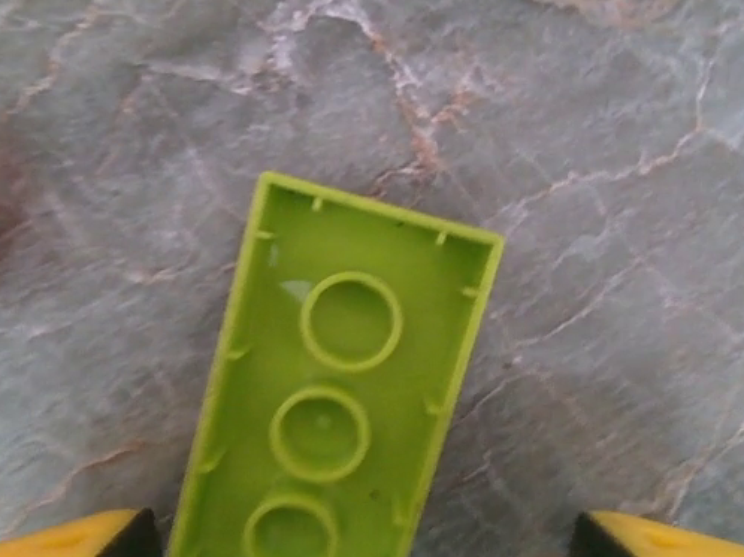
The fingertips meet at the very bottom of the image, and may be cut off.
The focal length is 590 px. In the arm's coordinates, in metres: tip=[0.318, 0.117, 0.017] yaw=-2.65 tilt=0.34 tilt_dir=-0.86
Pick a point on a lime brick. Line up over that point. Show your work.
Lime brick: pixel (336, 441)
Going straight down, the gripper lands at: (365, 537)
Gap right in the picture ≈ -0.003 m
Gap up in the picture ≈ 0.019 m
Picture right, in the arm's axes = (cos(yaw), sin(yaw)) = (cos(-2.65), sin(-2.65)) = (-0.882, -0.472)
Picture up, in the arm's axes = (-sin(yaw), cos(yaw)) = (0.472, -0.882)
Move = gap right · picture right + gap up · picture up = -0.003 · (-0.882, -0.472) + 0.019 · (0.472, -0.882) = (0.012, -0.015) m
Goal = tip + move = (0.318, 0.117) + (0.012, -0.015) = (0.330, 0.102) m
Length of the move = √(0.012² + (-0.015)²) = 0.019 m
Lined up before the move (within 0.02 m)? 0.019 < 0.02, so yes
